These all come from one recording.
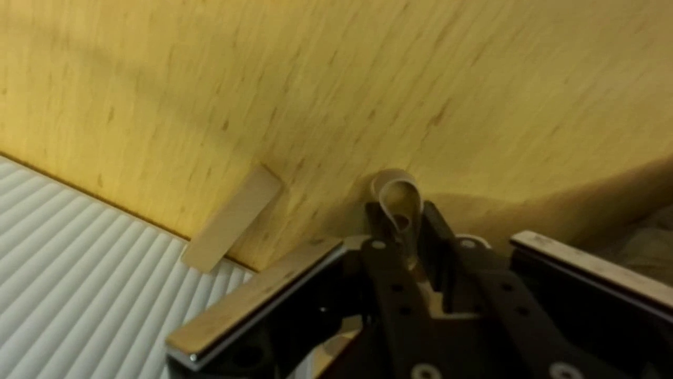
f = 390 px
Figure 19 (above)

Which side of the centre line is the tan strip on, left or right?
Left

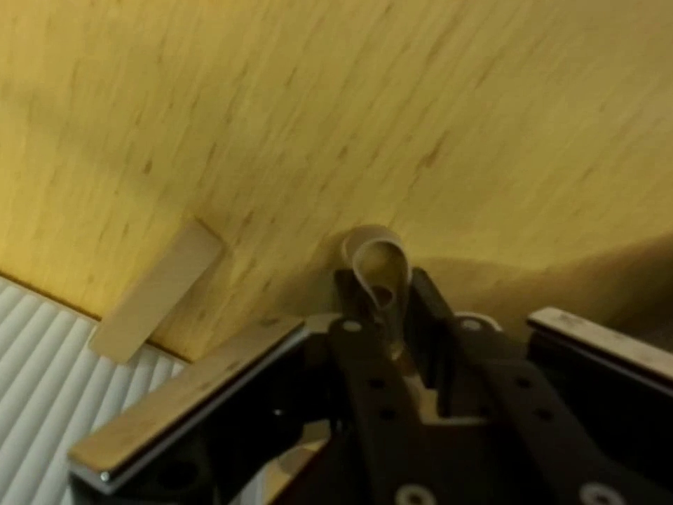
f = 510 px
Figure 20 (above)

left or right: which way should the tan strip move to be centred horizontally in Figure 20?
Right

